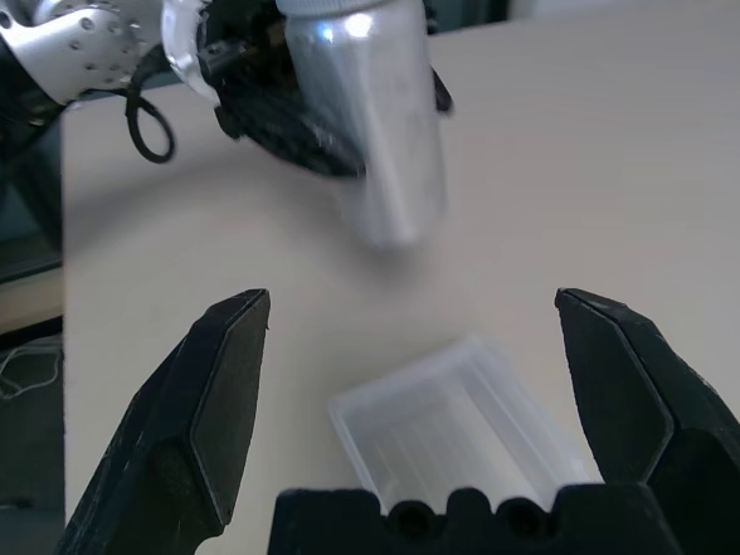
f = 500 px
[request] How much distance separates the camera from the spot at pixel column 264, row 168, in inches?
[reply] The spot at pixel column 264, row 168 sits 17.7 in from the camera.
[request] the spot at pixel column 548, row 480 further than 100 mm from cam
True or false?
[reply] true
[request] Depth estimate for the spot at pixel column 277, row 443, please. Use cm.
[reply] The camera sees the spot at pixel column 277, row 443 at a depth of 27.8 cm.
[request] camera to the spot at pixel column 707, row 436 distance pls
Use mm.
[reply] The z-distance from the camera to the spot at pixel column 707, row 436 is 73 mm.
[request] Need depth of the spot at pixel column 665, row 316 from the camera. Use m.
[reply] Looking through the camera, the spot at pixel column 665, row 316 is about 0.316 m away.
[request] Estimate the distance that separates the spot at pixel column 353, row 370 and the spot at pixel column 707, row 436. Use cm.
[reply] Straight-line distance, the spot at pixel column 353, row 370 to the spot at pixel column 707, row 436: 24.6 cm.
